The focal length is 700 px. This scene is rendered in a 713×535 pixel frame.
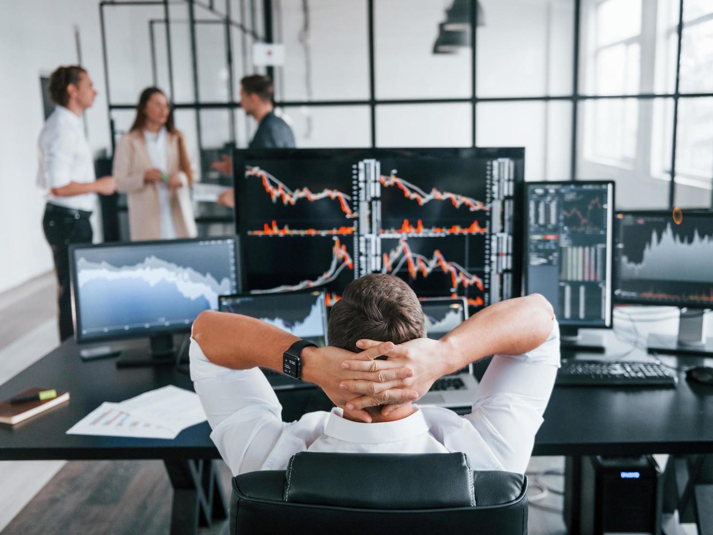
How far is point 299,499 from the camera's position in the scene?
32.1 inches

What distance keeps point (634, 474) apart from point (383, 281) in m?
1.23

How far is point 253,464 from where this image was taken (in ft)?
3.43

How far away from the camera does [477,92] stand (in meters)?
3.97

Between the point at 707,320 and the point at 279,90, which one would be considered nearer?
the point at 707,320

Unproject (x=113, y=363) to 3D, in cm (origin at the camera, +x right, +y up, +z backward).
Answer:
(-72, -28, -209)

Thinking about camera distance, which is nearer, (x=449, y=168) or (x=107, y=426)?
(x=107, y=426)

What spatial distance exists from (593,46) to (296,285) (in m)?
2.60

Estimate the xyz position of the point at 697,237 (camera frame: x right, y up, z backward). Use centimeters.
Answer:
(100, 9, -205)

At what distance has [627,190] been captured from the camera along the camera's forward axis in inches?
165

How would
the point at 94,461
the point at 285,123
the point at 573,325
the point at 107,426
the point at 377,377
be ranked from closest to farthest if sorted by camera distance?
the point at 377,377 → the point at 107,426 → the point at 573,325 → the point at 94,461 → the point at 285,123

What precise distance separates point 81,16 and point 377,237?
6.98 m

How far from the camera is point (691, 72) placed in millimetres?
4014

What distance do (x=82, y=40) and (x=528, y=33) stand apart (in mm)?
5668

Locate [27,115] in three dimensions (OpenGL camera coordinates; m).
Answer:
(-3.01, 1.39, -6.48)

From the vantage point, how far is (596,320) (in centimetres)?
210

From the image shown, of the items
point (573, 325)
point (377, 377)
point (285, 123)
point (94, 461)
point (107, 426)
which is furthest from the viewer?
point (285, 123)

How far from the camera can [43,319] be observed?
5.15 metres

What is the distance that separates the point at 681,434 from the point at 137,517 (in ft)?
6.04

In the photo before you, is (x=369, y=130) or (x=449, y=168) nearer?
(x=449, y=168)

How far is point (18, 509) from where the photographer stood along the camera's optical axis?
2.57m

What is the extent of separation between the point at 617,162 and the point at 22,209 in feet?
16.8

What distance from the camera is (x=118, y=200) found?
4425 millimetres
